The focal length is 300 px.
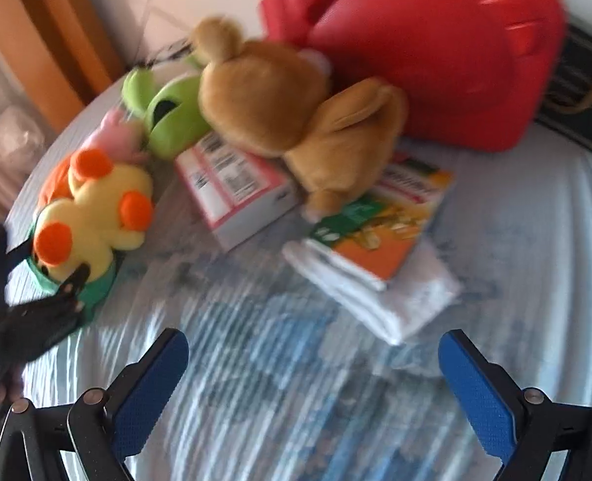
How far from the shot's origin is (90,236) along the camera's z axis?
9.45 inches

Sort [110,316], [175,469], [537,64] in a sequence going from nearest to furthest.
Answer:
1. [537,64]
2. [175,469]
3. [110,316]

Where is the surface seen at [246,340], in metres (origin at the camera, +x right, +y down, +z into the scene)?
(-0.042, 0.084, 0.243)

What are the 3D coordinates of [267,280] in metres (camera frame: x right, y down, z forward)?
(-0.025, 0.035, 0.265)

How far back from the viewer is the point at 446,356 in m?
0.098

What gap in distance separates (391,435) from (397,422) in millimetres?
12

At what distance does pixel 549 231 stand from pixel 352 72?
0.259 metres

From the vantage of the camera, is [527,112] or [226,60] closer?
[226,60]

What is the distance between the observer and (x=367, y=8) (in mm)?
177

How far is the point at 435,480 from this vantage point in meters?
0.165

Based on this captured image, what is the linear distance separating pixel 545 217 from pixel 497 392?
0.290 metres

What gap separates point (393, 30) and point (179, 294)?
29.5cm

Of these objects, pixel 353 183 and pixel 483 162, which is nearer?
pixel 353 183

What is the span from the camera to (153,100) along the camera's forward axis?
27.8cm

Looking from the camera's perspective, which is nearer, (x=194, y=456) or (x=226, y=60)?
(x=226, y=60)

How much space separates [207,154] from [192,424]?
245 mm

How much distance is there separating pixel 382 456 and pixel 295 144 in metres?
0.251

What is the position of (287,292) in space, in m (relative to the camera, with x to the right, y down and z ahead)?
(-0.008, 0.044, 0.257)

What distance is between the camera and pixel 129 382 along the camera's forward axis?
0.241 feet

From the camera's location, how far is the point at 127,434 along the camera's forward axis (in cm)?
6.2

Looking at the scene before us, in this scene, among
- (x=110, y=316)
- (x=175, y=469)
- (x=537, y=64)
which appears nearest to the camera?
(x=537, y=64)

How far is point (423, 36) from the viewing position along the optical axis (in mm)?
181

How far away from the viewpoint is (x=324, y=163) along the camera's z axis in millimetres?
217
